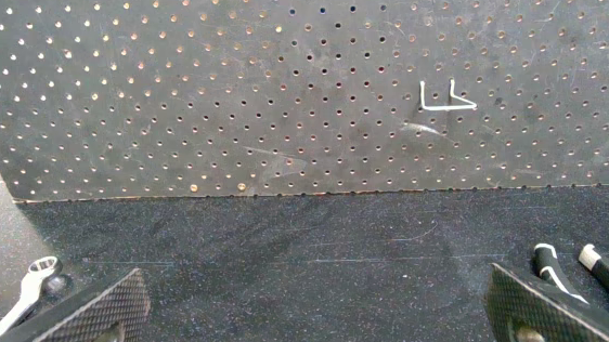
Input: For a person standing where the camera is and facing the same way, which hand, right or left, is farther from the wrench at pixel (46,266)?
Output: right
Input: If this picture were projected onto a screen, which side would the wrench at pixel (46,266) be on for the audience in front: left or right?
Output: left
